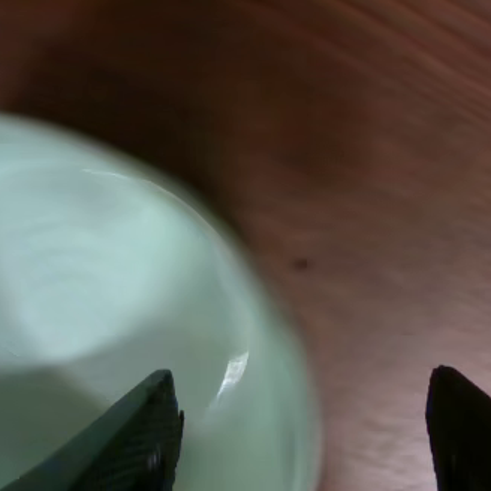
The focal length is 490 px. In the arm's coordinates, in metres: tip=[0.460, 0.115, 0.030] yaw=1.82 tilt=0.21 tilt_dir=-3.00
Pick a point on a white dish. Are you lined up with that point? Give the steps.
White dish: at (39, 274)
Spot straight below the gripper: (301, 310)
Offset right in the image ≈ -0.069 m
Offset up in the image ≈ 0.010 m
Image right, in the arm's axes = (cos(yaw), sin(yaw)) = (cos(1.82), sin(1.82)) = (-0.247, 0.969)
Image up, in the arm's axes = (-sin(yaw), cos(yaw)) = (-0.969, -0.247)
Move = offset right * image right + offset up * image up = -0.069 * (-0.247, 0.969) + 0.010 * (-0.969, -0.247) = (0.007, -0.069) m
Target = tip + move = (0.460, 0.115) + (0.007, -0.069) = (0.467, 0.046) m
Length of the move = sqrt(0.007^2 + (-0.069)^2) = 0.069 m
Lined up (within 0.02 m)? 0.069 >= 0.02, so no
